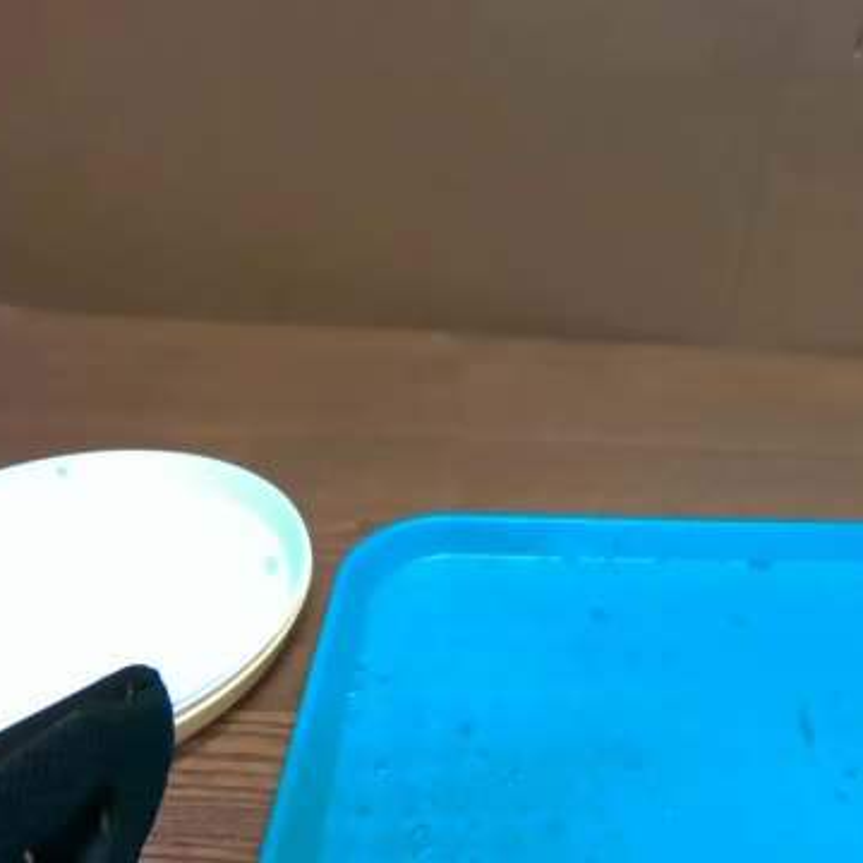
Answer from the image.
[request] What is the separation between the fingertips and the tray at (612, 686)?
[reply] About 22.6 cm
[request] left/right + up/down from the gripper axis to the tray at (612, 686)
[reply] 2.5 cm to the right; 15.4 cm down
